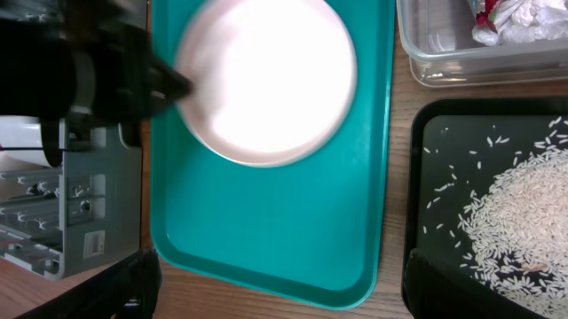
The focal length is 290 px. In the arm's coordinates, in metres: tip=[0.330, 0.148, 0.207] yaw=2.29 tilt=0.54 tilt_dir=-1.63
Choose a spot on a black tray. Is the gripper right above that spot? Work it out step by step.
Black tray: pixel (521, 116)
Going straight down, the gripper lands at: (365, 182)
Offset right in the image ≈ 0.123 m
Offset up in the image ≈ 0.063 m
Image right, in the arm's axes = (cos(yaw), sin(yaw)) = (cos(2.29), sin(2.29)) = (-0.659, 0.752)
Image up, in the arm's axes = (-sin(yaw), cos(yaw)) = (-0.752, -0.659)
Move = offset right * image right + offset up * image up = 0.123 * (-0.659, 0.752) + 0.063 * (-0.752, -0.659) = (-0.128, 0.051) m
Target = tip + move = (0.330, 0.148) + (-0.128, 0.051) = (0.202, 0.199) m
Length of the move = sqrt((-0.128)^2 + 0.051^2) = 0.138 m
Lined up (within 0.02 m)? 0.138 >= 0.02, so no
